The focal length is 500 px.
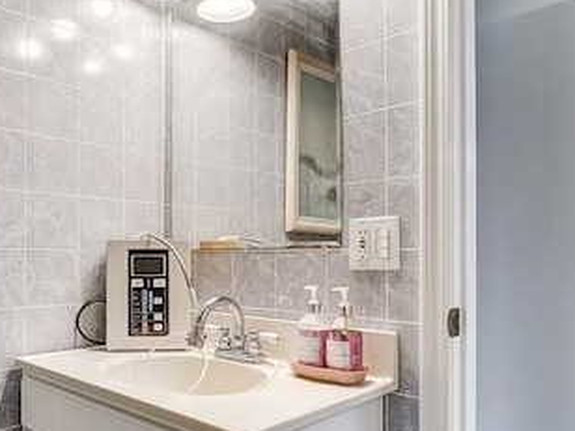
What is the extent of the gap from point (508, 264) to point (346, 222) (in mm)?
1407

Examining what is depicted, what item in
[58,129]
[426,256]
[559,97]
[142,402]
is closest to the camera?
[142,402]

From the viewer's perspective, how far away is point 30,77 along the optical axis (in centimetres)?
130

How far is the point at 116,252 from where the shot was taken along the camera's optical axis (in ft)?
4.52

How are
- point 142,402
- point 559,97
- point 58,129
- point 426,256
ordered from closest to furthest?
point 142,402, point 426,256, point 58,129, point 559,97

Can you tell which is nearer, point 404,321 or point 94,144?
point 404,321

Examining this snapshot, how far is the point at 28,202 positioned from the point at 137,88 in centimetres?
53

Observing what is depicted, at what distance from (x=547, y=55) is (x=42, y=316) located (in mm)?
2249

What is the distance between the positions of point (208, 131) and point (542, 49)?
1578 millimetres

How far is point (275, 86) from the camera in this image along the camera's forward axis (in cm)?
141

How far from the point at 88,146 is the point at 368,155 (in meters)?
0.82

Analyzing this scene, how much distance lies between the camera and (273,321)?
1314 mm

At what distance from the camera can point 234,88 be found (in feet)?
4.99

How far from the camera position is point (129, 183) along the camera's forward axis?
5.07ft

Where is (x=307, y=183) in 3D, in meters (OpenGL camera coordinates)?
(0.04, 0.08, -1.34)

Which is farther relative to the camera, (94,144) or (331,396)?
(94,144)

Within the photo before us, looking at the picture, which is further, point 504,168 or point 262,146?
point 504,168

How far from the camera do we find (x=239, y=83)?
151 cm

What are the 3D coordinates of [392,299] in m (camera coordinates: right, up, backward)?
(0.22, -0.19, -1.15)

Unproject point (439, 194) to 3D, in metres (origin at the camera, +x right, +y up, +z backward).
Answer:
(0.31, 0.04, -1.10)

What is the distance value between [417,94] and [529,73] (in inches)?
57.1

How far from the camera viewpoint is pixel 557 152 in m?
2.27

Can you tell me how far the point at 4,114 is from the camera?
1.23 metres
